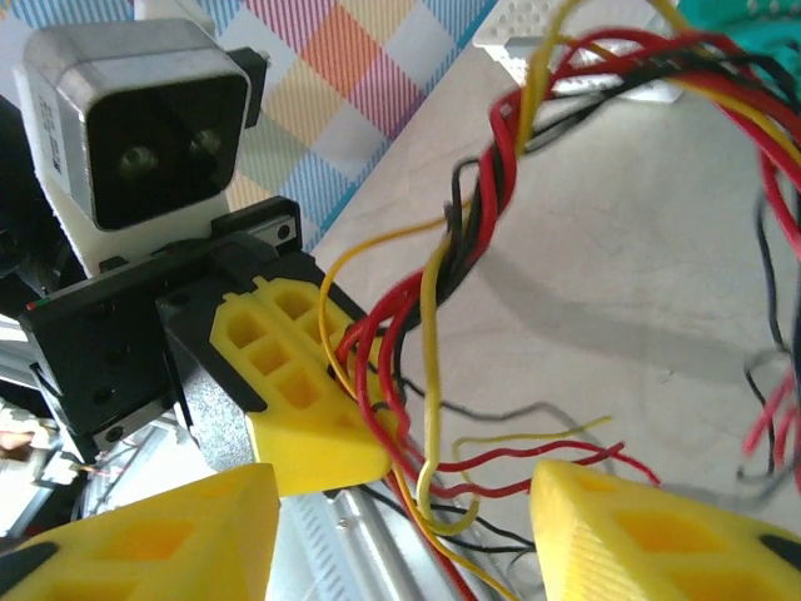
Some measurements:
(1) Find the gripper displacement, left-right and up-down in the camera view, that aligns it with the teal basket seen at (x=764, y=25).
1: 182mm left, then 89mm down
2: 182mm right, then 89mm up
3: 182mm right, then 89mm down
4: 182mm left, then 89mm up
Solution: 2
(2) How far does the TCP still need to travel forward to reach the level of the teal basket?
1: 213mm
2: 117mm
3: 386mm
4: 699mm
Solution: 1
